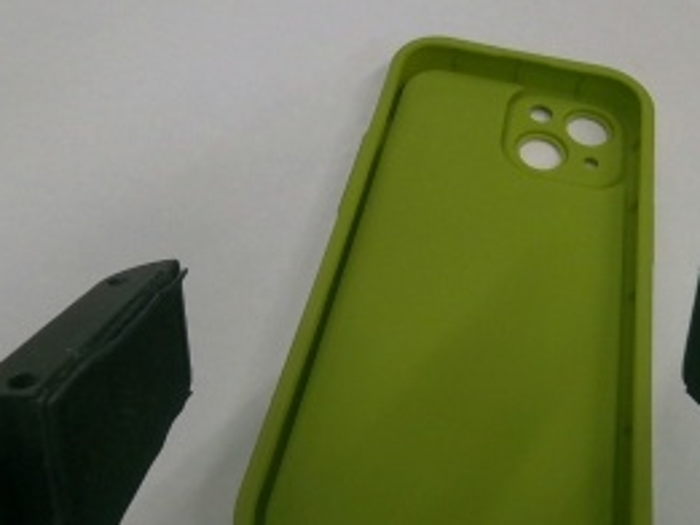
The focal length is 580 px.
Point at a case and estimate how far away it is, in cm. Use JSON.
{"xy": [476, 333], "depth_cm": 14.0}
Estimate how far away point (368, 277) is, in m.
0.15
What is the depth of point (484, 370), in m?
0.14
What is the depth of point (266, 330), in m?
0.14
